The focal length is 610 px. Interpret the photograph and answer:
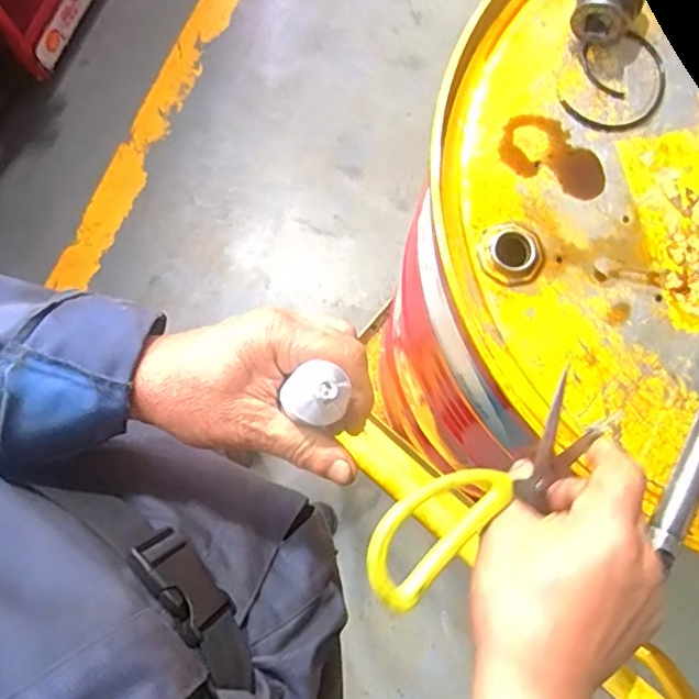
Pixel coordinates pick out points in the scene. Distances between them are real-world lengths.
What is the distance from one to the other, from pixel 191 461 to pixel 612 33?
45.1cm

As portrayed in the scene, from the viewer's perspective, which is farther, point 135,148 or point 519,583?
point 135,148

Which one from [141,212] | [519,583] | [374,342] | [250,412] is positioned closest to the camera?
[519,583]

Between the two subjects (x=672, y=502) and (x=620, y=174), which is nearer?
(x=672, y=502)

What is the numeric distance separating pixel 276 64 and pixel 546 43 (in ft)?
3.964

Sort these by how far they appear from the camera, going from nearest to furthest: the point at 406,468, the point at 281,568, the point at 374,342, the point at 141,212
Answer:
the point at 281,568 < the point at 406,468 < the point at 374,342 < the point at 141,212

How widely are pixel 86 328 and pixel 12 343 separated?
1.34 inches

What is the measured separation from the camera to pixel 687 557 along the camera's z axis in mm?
1367

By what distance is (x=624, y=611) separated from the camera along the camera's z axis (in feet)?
0.883

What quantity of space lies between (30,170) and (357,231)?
813mm

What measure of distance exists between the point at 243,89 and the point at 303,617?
1.433 metres

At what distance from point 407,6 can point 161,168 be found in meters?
0.845

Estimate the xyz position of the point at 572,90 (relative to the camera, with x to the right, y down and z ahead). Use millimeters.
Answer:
(178, -207, 485)

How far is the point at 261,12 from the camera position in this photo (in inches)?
61.22

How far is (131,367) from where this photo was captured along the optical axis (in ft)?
0.997

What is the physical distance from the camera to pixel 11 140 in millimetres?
1457

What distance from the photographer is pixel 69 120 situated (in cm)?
148.8

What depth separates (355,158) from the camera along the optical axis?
1.484m

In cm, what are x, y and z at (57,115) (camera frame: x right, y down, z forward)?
(-71.5, -57.2, 148.8)

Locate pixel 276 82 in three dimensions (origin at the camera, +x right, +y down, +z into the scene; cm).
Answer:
(-18.5, -67.4, 153.6)

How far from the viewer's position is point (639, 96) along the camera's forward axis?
486 millimetres

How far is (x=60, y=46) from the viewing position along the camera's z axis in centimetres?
145.5

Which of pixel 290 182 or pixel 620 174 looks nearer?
pixel 620 174
